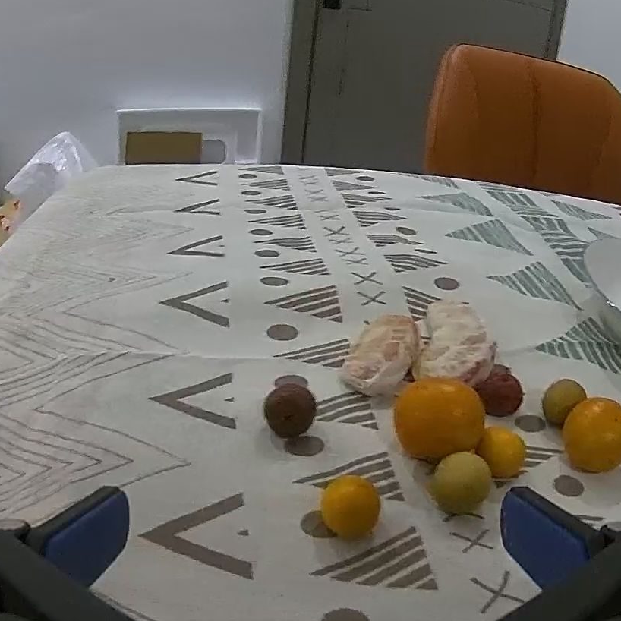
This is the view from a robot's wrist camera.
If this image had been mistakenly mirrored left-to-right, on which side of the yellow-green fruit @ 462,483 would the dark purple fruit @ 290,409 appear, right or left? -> Right
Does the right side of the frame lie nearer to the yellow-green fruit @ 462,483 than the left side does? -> Yes
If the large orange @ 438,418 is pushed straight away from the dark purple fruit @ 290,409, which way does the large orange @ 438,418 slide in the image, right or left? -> Right
